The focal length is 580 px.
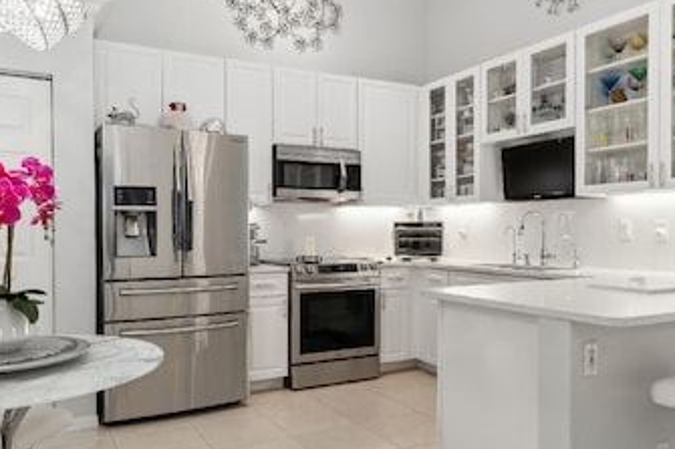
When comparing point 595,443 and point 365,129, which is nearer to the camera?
point 595,443

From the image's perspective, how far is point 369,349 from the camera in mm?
4759

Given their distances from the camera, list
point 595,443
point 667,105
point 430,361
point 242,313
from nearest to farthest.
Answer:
point 595,443 < point 667,105 < point 242,313 < point 430,361

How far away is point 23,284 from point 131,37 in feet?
6.89

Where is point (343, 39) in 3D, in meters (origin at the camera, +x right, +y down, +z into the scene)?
(0.05, -1.73, 5.49)

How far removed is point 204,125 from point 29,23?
2063 millimetres

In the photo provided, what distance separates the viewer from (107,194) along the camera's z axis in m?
3.65

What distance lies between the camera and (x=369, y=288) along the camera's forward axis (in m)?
4.79

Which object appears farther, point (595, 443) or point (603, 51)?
point (603, 51)

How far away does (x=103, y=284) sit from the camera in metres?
3.64

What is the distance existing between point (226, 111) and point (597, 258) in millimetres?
2944

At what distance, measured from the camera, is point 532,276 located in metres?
4.07

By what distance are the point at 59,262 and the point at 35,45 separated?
1.66 metres

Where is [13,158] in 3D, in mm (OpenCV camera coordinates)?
(-1958, -396, 3441)

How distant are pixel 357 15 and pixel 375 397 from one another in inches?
139

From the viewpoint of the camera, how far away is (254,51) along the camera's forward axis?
5.00 metres

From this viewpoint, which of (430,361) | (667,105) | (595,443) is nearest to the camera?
(595,443)

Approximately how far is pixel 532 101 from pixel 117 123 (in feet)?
9.62

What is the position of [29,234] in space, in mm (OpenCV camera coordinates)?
(-1874, 65, 3455)

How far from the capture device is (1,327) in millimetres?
1698

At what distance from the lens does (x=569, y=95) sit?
13.3 feet

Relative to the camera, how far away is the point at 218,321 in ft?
13.1

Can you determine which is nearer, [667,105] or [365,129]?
[667,105]
